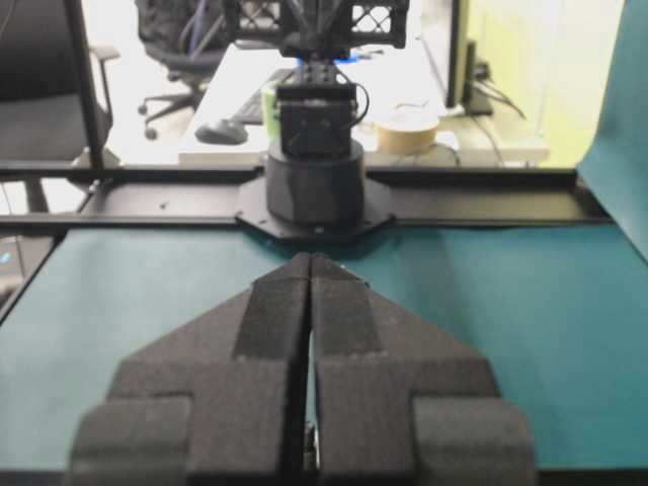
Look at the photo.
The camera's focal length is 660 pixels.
Seen from the camera, the spot at pixel column 212, row 111 lies at a depth of 118.5 centimeters.
The straight-line distance between the spot at pixel column 287, row 236 and the office chair near column 171, row 42 is 257.5 centimeters.
In this image, the depth of the spot at pixel column 548, row 186 is roughly 87.3 centimeters.
The scene depth at the office chair near column 171, row 42 is 301.2 centimeters.
The spot at pixel column 216, row 101 has a depth from the camera of 123.4 centimeters.
